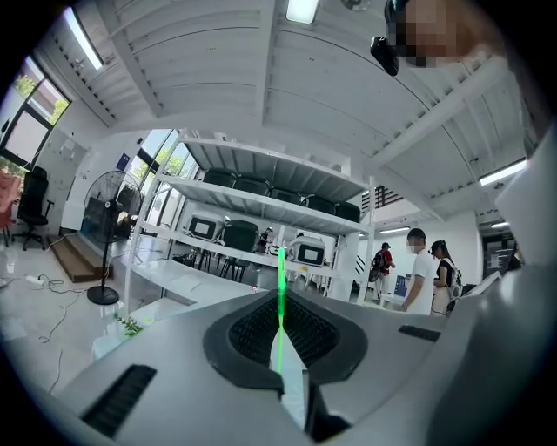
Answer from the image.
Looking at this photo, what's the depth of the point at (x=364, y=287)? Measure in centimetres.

96 centimetres

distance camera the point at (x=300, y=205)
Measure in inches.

45 inches

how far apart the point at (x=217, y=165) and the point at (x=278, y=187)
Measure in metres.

0.85 metres

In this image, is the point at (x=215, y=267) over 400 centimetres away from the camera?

no

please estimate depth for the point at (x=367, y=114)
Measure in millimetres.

1217 millimetres

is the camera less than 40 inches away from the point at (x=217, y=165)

no

